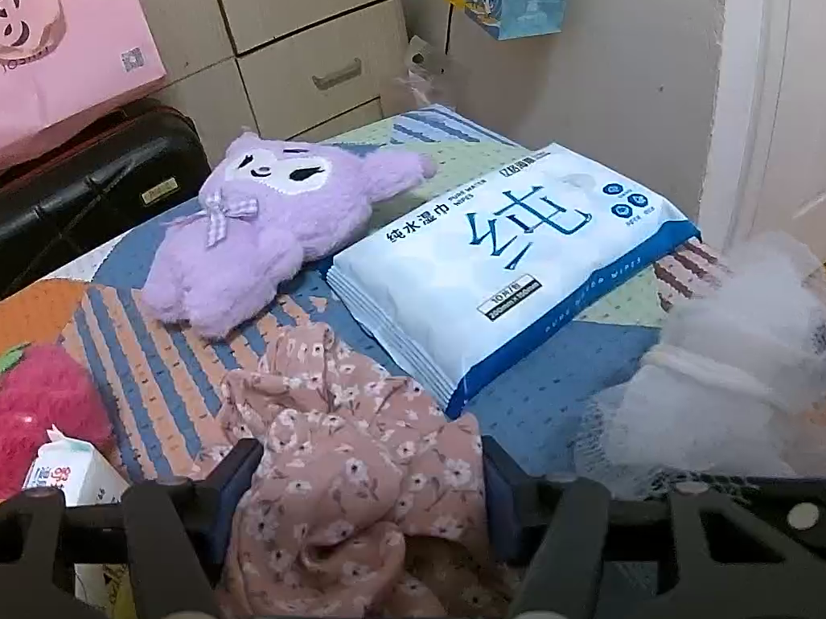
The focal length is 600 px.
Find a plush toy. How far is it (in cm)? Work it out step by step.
Location: (280, 203)
Endpoints: (145, 304), (345, 150)
Span in pixels = √((345 - 145)² + (304 - 150)²) = 252 px
Physical span ≈ 10.0 cm
Depth = focal length · physical span / span in pixels = 600 · 10.0 / 252 = 23.8 cm
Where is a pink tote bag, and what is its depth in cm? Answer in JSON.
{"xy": [30, 47], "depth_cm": 60.7}
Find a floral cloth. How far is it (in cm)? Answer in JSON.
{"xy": [360, 515], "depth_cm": 12.1}
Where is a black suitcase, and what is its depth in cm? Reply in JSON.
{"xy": [47, 211], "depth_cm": 64.4}
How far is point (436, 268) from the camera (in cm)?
20.2
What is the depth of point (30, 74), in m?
0.616
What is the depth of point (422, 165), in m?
0.234
